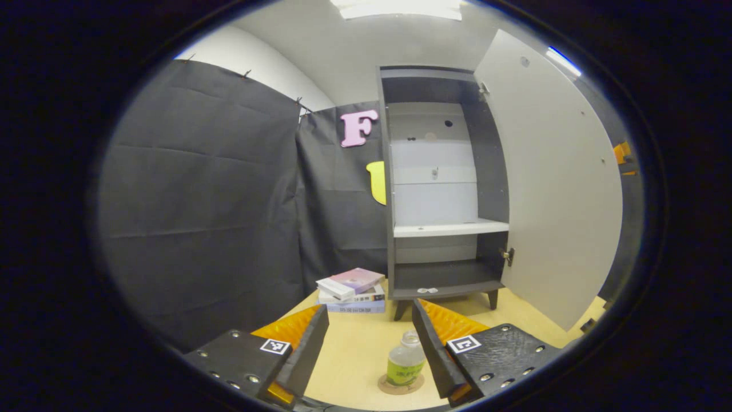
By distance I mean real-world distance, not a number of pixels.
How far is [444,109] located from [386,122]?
0.480m

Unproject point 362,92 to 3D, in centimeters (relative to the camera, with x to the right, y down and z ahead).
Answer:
(-5.8, -234.5, 271.7)

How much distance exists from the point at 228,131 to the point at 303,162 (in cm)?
61.1

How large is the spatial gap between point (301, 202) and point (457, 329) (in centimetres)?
121.0

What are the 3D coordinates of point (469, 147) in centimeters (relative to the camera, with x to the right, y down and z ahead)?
(47.4, -30.6, 69.2)

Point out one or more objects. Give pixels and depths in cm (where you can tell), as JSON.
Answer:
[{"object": "dark cabinet", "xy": [443, 188], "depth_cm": 71.7}, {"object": "round coaster", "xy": [400, 390]}]

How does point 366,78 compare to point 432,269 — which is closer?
point 432,269

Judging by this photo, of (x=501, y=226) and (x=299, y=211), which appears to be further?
(x=299, y=211)

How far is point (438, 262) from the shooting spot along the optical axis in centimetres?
68.1

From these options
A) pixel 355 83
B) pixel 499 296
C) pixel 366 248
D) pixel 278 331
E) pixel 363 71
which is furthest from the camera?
pixel 355 83

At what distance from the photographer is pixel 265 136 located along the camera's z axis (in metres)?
0.978

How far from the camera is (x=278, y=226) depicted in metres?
1.024

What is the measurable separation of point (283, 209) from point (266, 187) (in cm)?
18.8

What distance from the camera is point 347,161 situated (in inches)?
47.38

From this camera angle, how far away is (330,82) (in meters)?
2.323

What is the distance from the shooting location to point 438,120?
0.715 meters

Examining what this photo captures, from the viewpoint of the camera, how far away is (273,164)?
3.427 feet

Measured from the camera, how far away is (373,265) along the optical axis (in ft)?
3.464
